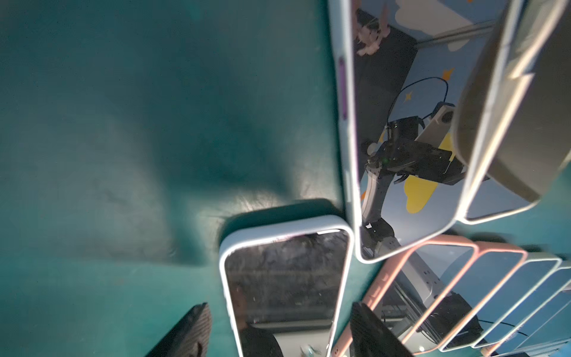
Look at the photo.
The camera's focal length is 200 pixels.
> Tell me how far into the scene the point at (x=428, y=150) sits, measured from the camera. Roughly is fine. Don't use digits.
One hundred millimetres.
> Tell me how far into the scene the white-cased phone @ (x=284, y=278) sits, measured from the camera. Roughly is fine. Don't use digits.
One hundred seventeen millimetres.
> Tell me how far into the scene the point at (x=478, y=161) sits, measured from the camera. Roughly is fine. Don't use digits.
One hundred nine millimetres.
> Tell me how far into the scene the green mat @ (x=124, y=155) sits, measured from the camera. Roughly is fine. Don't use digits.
Seventy-six millimetres.
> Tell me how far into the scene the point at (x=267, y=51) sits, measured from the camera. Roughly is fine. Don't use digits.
Seventy-one millimetres.
